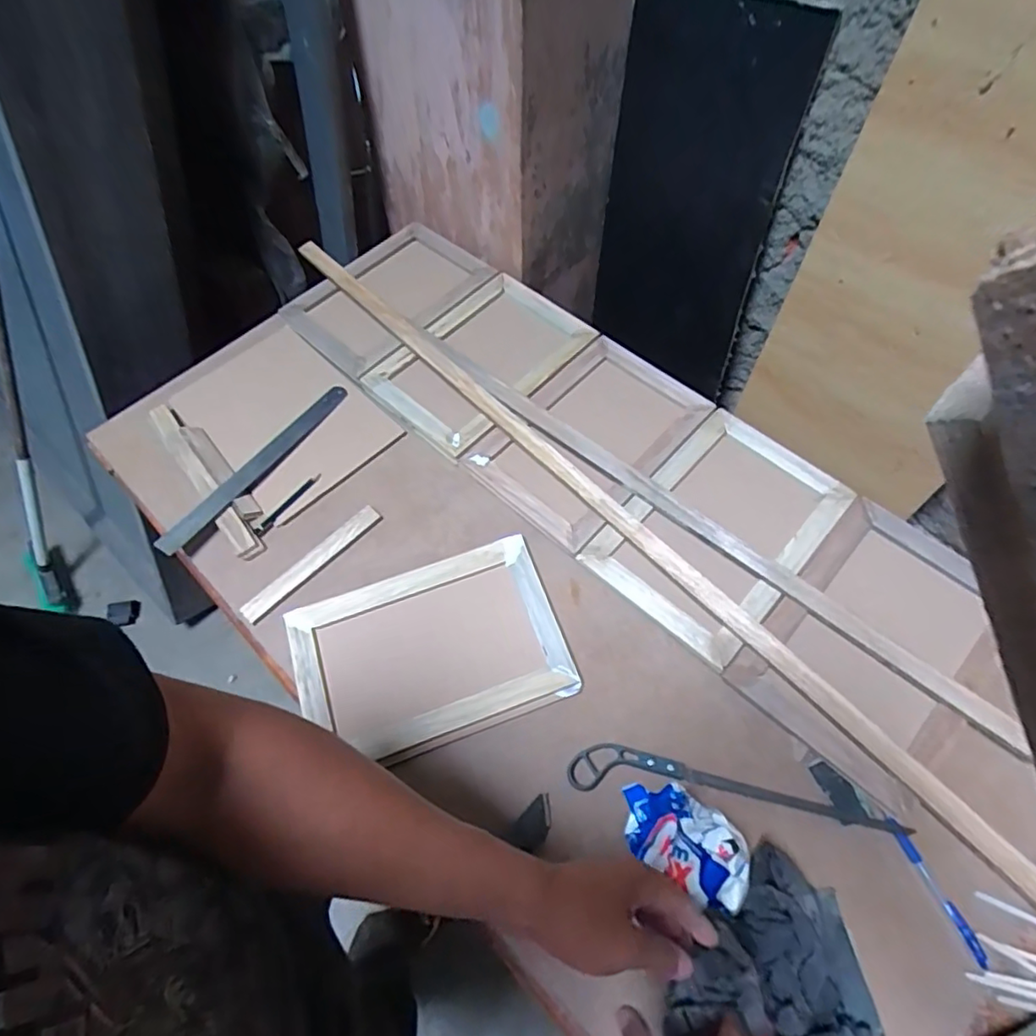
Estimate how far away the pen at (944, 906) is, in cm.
54.6
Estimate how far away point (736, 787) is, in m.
0.60
